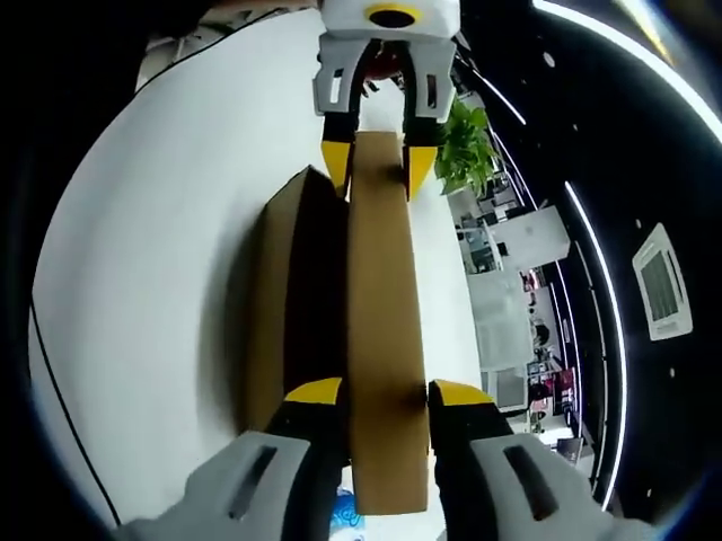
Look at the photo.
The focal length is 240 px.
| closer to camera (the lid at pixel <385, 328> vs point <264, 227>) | the lid at pixel <385, 328> |
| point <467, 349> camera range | 78.4 cm |
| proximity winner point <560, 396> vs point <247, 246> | point <247, 246> |
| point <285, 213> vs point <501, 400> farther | point <501, 400> |
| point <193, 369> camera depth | 15.7 cm |
